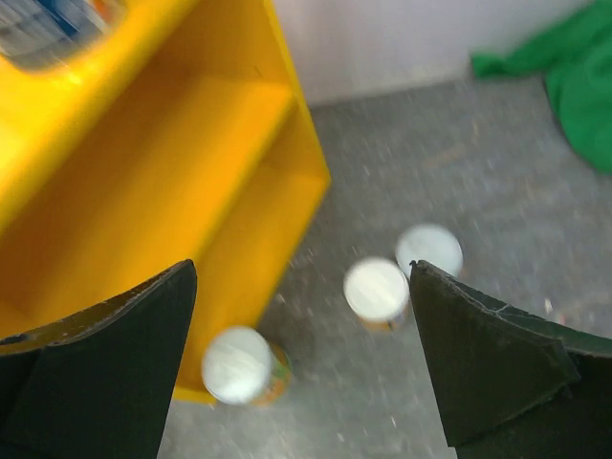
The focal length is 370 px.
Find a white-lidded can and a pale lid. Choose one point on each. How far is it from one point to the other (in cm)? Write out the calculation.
White-lidded can: at (430, 243), depth ≈ 40.8 cm
Pale lid: at (236, 362), depth ≈ 38.1 cm
Offset in the image plane ≈ 24.0 cm
Depth offset = 40.8 - 38.1 = 2.7 cm
Distance = √(offset in the image plane² + depth offset²) = √(24.0² + 2.7²) = 24.2 cm
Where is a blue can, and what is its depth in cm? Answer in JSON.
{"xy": [43, 32], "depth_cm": 21.0}
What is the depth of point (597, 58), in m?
0.477
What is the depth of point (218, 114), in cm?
41.4
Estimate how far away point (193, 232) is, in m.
0.344
